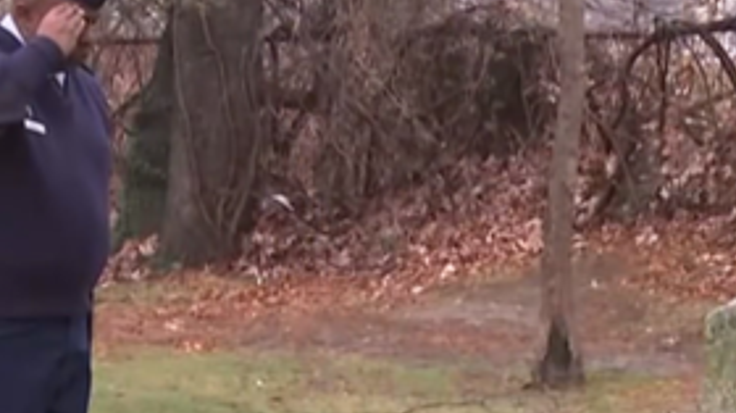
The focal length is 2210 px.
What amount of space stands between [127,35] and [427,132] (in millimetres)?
3852

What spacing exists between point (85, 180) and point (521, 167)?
16338mm

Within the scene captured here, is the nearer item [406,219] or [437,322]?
[437,322]

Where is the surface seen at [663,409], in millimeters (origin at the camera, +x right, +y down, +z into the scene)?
(1645, 1126, 12191)

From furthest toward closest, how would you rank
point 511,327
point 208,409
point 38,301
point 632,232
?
point 632,232 > point 511,327 > point 208,409 > point 38,301

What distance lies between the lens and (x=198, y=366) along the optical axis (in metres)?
14.0

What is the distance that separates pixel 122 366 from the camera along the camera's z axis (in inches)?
551

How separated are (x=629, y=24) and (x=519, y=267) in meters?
3.42

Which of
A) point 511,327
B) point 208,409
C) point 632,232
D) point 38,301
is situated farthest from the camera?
point 632,232

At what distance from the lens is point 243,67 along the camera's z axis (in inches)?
823

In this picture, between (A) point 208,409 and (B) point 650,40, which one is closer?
(A) point 208,409

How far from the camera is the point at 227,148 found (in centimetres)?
2099

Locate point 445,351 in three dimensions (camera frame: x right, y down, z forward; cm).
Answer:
(54, 101, 1535)

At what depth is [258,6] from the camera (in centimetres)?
2089

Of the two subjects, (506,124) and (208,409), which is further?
(506,124)

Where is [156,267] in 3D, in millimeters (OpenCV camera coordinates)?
(-1951, 562, 20611)

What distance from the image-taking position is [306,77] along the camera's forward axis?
21567 mm

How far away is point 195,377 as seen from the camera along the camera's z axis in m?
13.5

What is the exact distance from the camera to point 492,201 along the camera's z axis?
2117 cm

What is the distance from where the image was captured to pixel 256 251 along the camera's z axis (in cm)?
2089

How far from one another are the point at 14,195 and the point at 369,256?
15.3 m

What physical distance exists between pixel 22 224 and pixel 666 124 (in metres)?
15.5

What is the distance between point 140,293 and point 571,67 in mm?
7451
